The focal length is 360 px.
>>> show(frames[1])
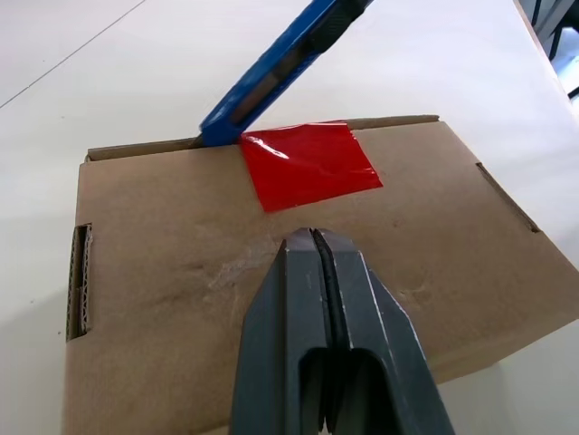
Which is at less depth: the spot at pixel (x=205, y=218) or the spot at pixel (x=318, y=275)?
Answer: The spot at pixel (x=318, y=275).
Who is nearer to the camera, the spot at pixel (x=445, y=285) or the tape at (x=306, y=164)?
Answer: The spot at pixel (x=445, y=285).
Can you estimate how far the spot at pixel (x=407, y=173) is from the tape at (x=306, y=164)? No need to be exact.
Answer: 0.04 m.
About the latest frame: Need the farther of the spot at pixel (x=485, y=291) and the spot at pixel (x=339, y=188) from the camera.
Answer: The spot at pixel (x=339, y=188).
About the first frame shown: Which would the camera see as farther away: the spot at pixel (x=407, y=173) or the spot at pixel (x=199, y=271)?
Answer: The spot at pixel (x=407, y=173).
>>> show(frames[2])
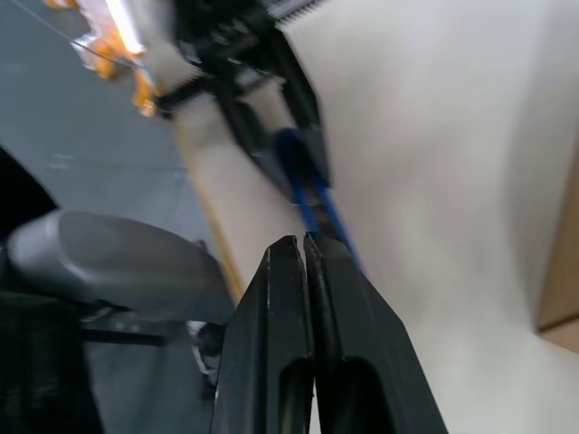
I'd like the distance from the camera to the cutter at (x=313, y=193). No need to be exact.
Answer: 0.16 m.
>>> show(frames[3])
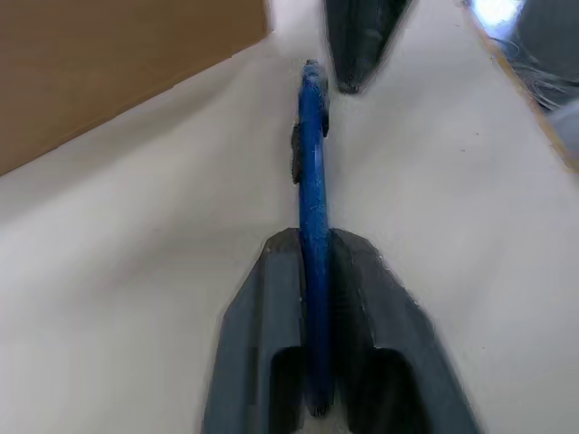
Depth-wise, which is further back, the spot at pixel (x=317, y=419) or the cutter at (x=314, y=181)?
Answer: The cutter at (x=314, y=181).
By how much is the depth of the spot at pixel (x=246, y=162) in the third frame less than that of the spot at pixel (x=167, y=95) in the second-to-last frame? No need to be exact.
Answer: 0.06 m.
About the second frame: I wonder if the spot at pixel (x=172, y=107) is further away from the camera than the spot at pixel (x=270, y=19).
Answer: Yep.
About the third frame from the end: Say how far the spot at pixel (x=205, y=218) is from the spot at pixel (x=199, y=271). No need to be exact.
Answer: 0.02 m.
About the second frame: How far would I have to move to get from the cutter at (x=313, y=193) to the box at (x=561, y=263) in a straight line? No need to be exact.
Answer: 0.10 m.
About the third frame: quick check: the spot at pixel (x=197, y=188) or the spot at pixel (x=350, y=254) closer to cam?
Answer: The spot at pixel (x=350, y=254).
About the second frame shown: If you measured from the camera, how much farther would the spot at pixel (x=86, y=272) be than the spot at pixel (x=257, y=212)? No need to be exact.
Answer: 0.12 m.
